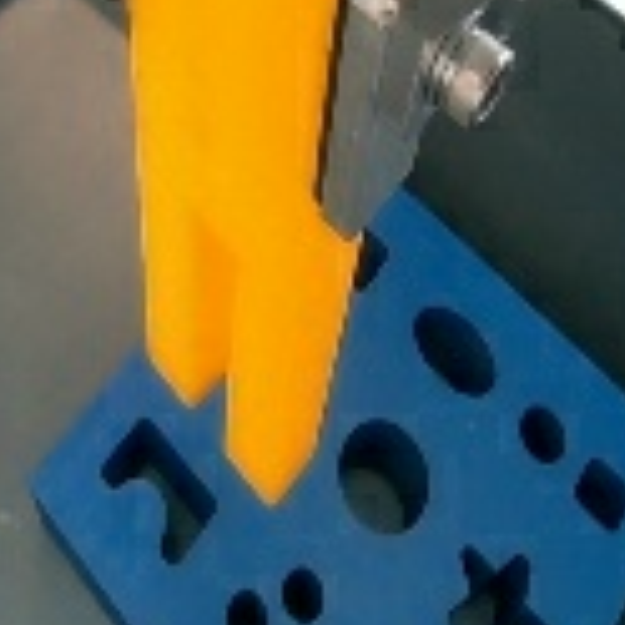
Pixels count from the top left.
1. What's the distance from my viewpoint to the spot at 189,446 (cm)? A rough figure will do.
38 cm
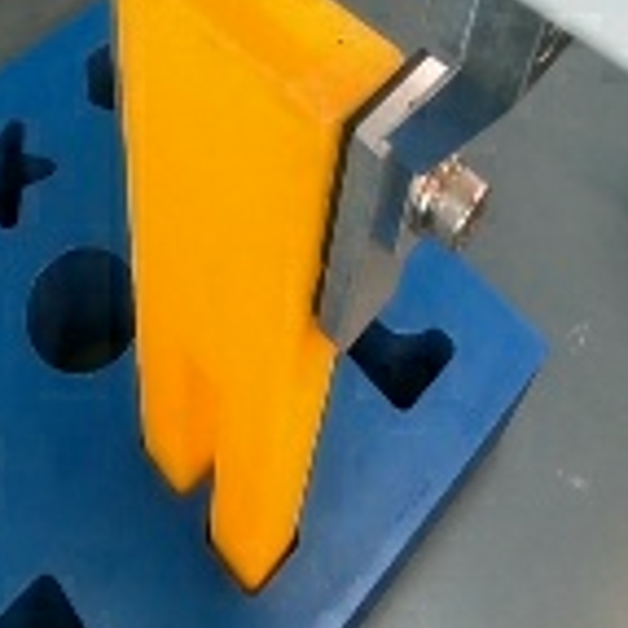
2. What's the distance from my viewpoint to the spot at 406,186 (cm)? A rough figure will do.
11 cm
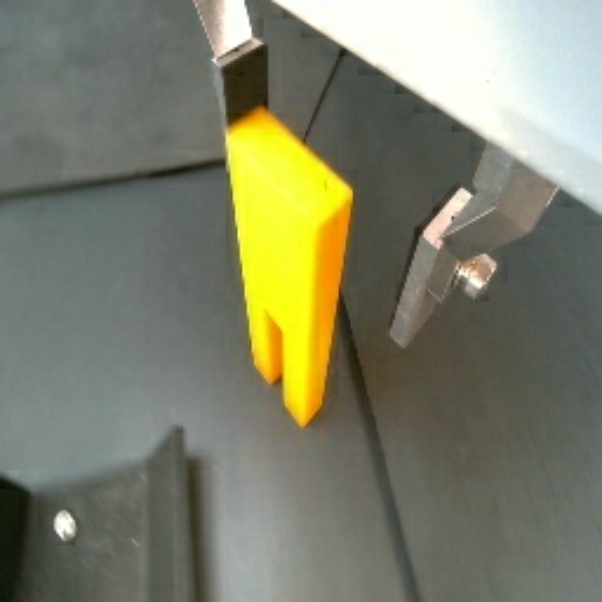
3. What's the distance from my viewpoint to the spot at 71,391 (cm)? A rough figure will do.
26 cm
